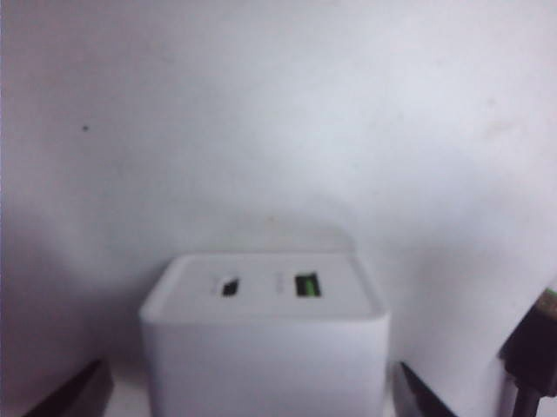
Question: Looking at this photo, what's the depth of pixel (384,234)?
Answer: 0.095 metres

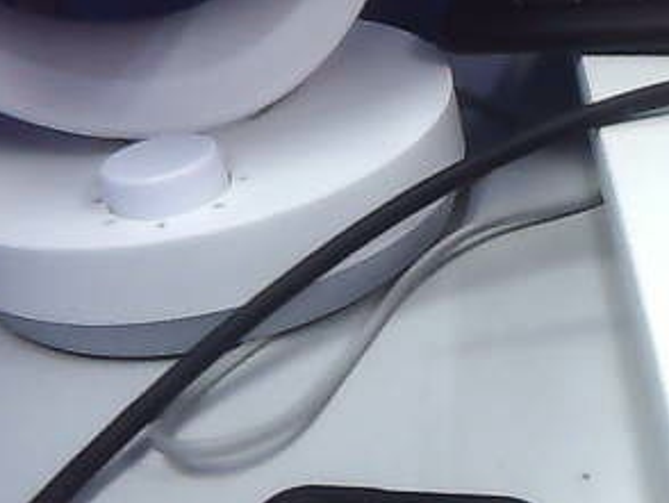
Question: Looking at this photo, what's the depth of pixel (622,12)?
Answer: 0.385 metres

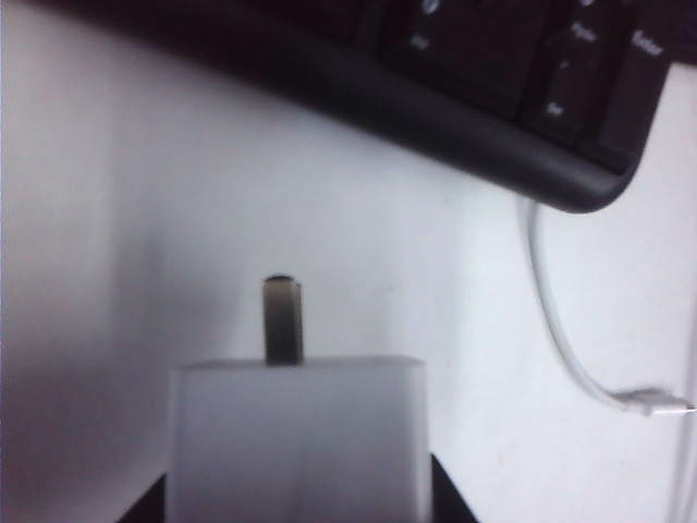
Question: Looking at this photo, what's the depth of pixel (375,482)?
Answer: 0.075 metres

